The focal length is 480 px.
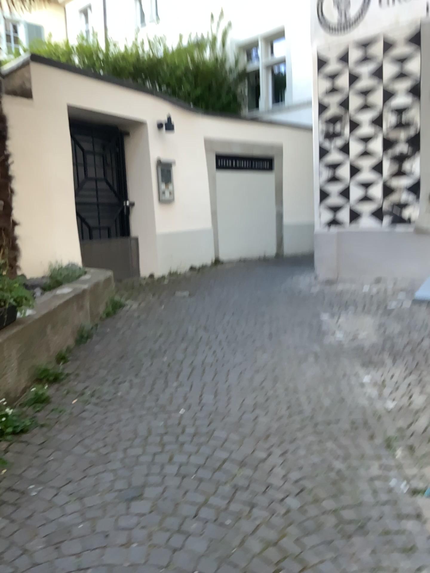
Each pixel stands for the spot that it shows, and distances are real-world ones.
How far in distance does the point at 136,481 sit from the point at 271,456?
0.65m

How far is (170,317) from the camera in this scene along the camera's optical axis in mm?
4742

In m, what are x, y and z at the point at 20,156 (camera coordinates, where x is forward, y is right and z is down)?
(4.46, -1.80, -1.15)

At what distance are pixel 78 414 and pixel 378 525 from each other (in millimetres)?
1673

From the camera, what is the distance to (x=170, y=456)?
2291mm

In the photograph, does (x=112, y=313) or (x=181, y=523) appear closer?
(x=181, y=523)

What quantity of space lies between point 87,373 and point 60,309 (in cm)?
56

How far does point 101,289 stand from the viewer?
4699 mm

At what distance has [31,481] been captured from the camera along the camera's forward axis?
2.10m

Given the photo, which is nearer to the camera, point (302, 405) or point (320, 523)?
point (320, 523)

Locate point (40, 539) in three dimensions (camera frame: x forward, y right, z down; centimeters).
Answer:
(176, -64, 95)

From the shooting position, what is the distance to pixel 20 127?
4418 mm

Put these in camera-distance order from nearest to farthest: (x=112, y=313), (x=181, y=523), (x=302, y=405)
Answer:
(x=181, y=523), (x=302, y=405), (x=112, y=313)

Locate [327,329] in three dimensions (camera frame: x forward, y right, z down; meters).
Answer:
(4.33, 1.02, 0.44)

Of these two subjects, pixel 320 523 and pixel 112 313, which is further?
pixel 112 313

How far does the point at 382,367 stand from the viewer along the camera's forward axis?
3375 millimetres

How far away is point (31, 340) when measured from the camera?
3059 mm

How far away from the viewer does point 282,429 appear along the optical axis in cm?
256

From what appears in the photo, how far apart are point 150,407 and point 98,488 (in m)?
0.79

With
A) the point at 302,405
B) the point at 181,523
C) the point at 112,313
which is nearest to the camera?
the point at 181,523

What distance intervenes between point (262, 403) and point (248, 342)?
1.15m

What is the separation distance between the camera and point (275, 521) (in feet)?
6.10

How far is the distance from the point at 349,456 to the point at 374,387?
862 mm
